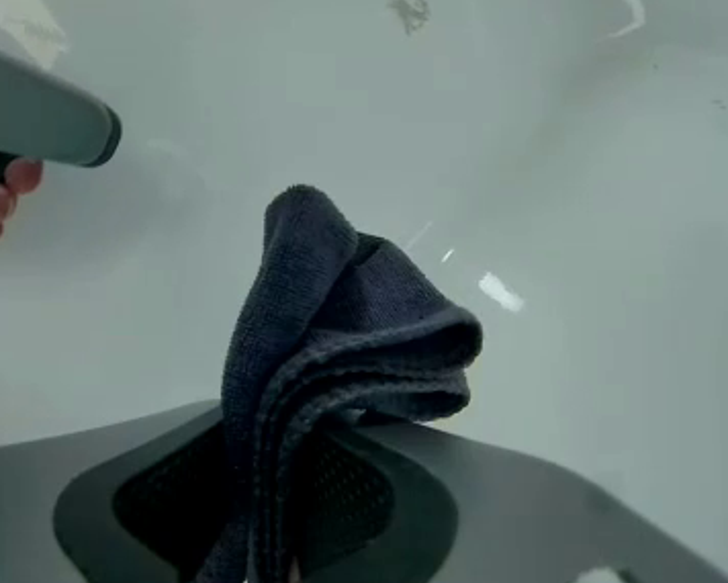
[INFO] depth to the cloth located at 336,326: 9.5 cm
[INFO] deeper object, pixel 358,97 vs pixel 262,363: pixel 358,97
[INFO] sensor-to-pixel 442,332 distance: 9.8 cm
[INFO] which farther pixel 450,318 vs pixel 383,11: pixel 383,11
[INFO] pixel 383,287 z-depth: 10.3 cm
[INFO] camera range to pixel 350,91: 23.9 cm
